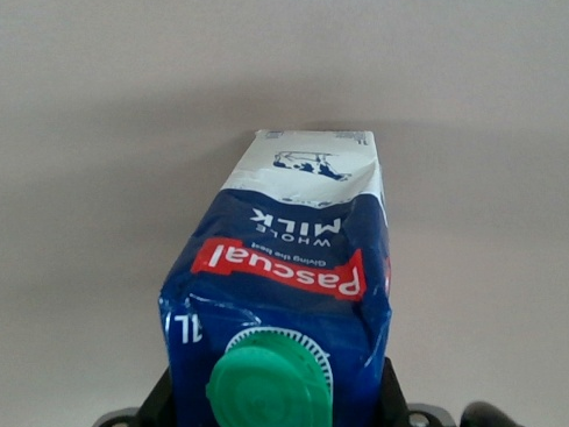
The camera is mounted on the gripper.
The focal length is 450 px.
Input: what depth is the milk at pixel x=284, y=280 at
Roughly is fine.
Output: 0.12 meters, roughly.
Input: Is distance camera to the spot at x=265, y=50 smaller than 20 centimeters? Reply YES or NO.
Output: NO
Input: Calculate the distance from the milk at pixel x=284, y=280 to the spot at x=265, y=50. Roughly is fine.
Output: Close to 0.22 meters.
